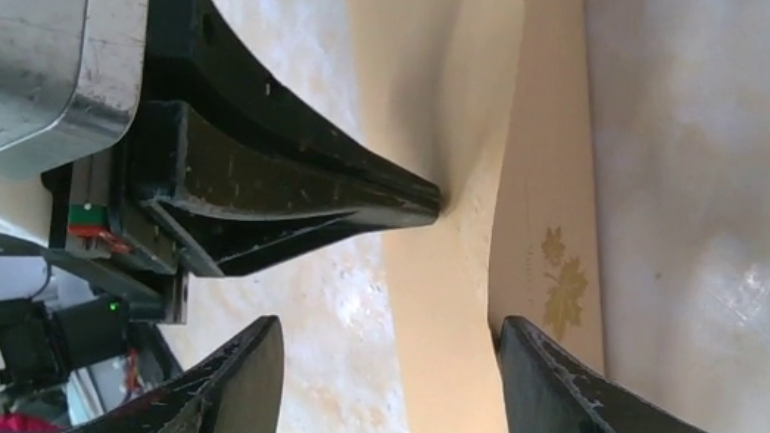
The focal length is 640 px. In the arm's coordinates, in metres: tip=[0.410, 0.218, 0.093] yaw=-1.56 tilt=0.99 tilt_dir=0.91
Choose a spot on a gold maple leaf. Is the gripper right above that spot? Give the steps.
Gold maple leaf: pixel (563, 310)
Spot straight below the gripper: (496, 291)
Gap right in the image: about 0.007 m
Gap up in the image: about -0.009 m
Image right, in the arm's axes = (cos(yaw), sin(yaw)) = (cos(-1.56), sin(-1.56)) = (0.011, -1.000)
Image up, in the arm's axes = (-sin(yaw), cos(yaw)) = (1.000, 0.011)
Move = gap right * image right + gap up * image up = 0.007 * (0.011, -1.000) + (-0.009) * (1.000, 0.011) = (-0.009, -0.007) m
Goal = tip + move = (0.410, 0.218) + (-0.009, -0.007) = (0.401, 0.211) m
Distance to move = sqrt((-0.009)^2 + (-0.007)^2) = 0.011 m
Lined up (within 0.02 m)? 0.011 < 0.02, so yes
